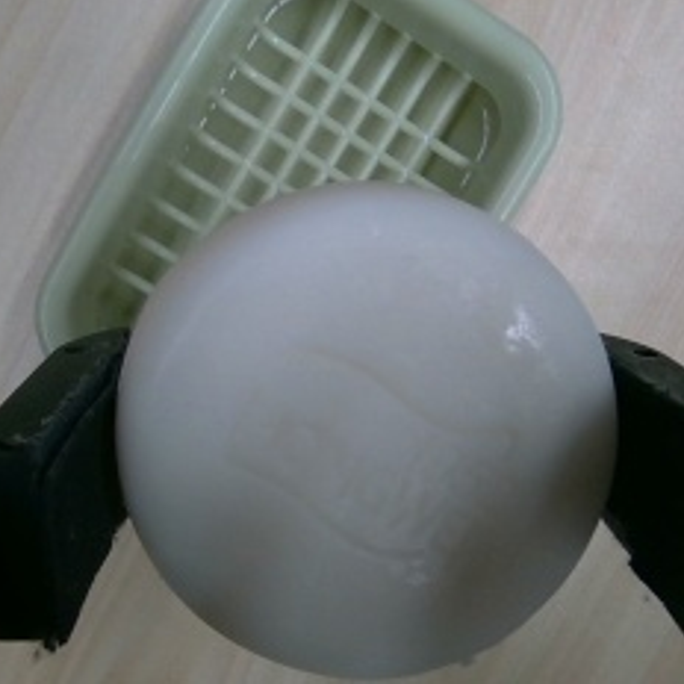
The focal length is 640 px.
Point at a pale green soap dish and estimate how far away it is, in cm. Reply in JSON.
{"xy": [352, 78], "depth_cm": 16.2}
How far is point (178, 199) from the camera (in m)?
0.162
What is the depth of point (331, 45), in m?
0.161
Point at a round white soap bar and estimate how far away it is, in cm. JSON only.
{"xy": [367, 411], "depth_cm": 7.4}
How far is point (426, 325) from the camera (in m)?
0.073
